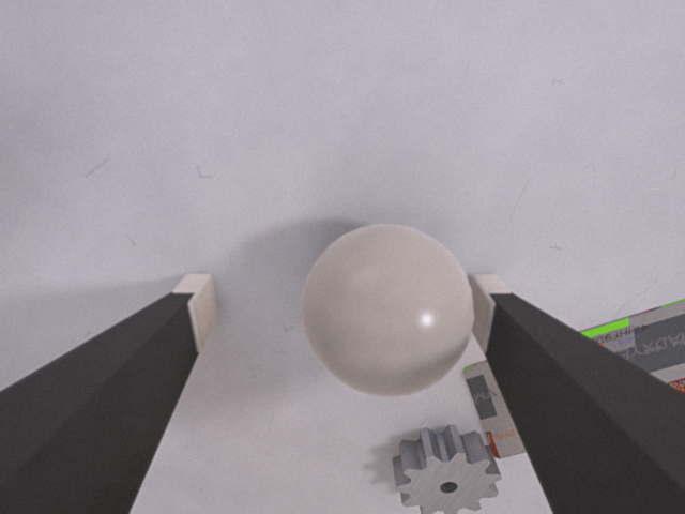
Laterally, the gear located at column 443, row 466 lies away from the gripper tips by 38 millimetres right.
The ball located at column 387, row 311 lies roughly 45 millimetres from the fingertips.
